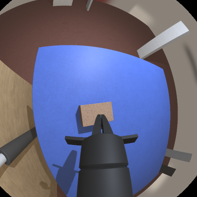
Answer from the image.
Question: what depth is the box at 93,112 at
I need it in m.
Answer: Around 0.255 meters.

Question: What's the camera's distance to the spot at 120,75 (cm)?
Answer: The depth is 36.2 centimeters.

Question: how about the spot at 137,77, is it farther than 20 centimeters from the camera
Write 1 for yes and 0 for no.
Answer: 1

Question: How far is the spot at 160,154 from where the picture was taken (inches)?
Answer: About 19.6 inches.

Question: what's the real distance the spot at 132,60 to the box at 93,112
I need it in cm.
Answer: I'd say 39.3 centimeters.

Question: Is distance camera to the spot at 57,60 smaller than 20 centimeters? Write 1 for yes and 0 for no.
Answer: 0

